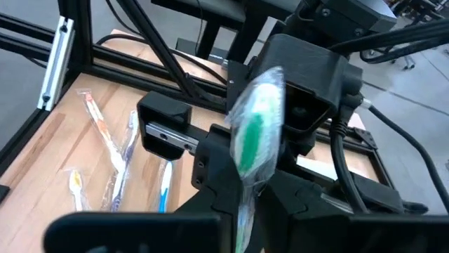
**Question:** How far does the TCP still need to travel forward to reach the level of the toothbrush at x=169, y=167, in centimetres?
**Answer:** 23.7 cm

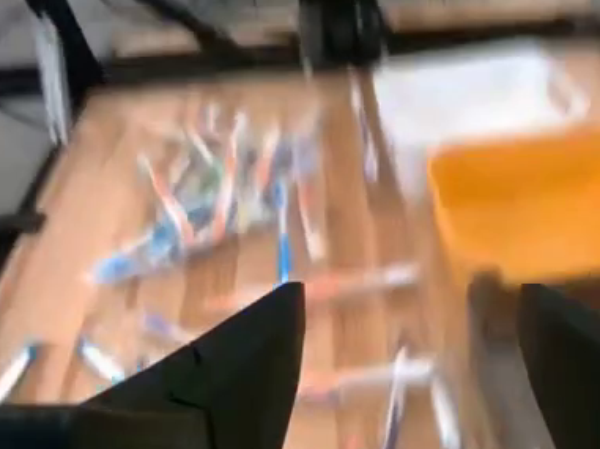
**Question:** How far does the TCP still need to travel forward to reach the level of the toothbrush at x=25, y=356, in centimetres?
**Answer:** 25.7 cm

